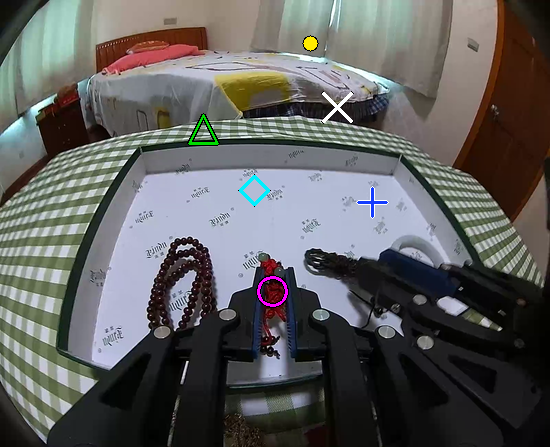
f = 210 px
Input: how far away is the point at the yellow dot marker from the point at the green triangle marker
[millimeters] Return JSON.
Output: {"answer_mm": 1602}
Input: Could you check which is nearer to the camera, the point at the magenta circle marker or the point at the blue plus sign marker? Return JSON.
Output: {"answer": "point at the magenta circle marker"}
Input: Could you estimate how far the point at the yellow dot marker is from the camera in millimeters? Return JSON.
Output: {"answer_mm": 1218}
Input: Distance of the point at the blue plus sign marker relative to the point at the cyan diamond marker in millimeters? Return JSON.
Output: {"answer_mm": 129}
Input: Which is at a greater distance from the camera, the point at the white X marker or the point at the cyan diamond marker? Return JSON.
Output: {"answer": "point at the white X marker"}
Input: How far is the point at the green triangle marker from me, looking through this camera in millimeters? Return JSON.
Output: {"answer_mm": 318}
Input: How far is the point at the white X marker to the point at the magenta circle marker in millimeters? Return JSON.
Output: {"answer_mm": 843}
